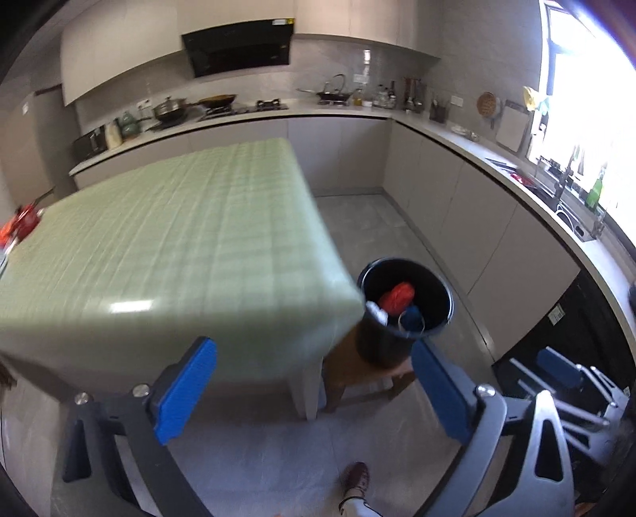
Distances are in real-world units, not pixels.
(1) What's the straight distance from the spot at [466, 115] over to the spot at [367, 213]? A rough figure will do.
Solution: about 124 cm
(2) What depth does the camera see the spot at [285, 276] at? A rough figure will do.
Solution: about 30 cm
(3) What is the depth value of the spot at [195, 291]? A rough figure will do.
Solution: about 28 cm
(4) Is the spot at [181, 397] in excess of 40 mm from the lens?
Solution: yep
